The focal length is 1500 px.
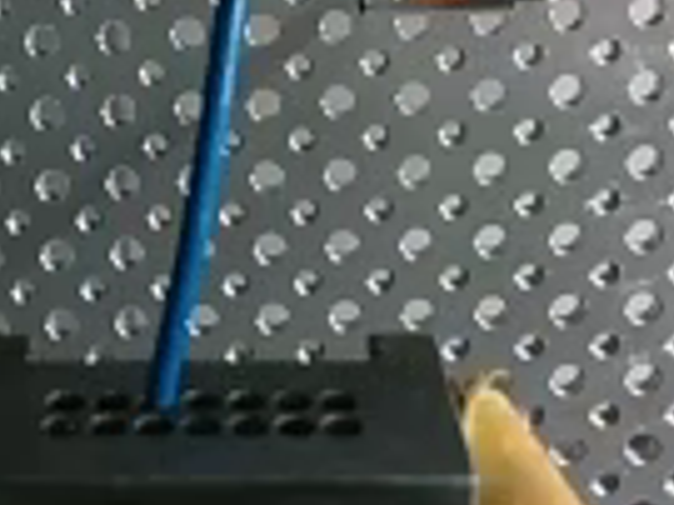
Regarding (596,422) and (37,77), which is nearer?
(37,77)

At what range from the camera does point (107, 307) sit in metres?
0.42

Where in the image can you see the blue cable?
(232, 22)

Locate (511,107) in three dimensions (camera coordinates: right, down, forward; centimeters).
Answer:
(4.6, -3.9, 40.7)

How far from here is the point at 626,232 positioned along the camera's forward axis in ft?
1.36

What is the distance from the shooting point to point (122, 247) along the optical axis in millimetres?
416

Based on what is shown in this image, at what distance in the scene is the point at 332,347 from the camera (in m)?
0.42

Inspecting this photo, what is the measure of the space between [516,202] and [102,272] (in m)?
0.12

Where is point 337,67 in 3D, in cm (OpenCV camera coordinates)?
(0.0, -4.9, 40.3)

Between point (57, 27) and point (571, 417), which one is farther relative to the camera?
point (571, 417)

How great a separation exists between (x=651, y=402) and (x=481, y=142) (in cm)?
8.7

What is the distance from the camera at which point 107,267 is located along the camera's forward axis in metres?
0.41

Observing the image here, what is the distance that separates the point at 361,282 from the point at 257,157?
4.5 cm

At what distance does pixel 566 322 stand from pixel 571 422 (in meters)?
0.03

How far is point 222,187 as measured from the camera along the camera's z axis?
41.1 cm

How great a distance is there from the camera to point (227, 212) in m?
0.42

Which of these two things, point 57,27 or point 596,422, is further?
point 596,422

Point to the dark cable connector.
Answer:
(207,462)

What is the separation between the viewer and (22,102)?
40.4 cm
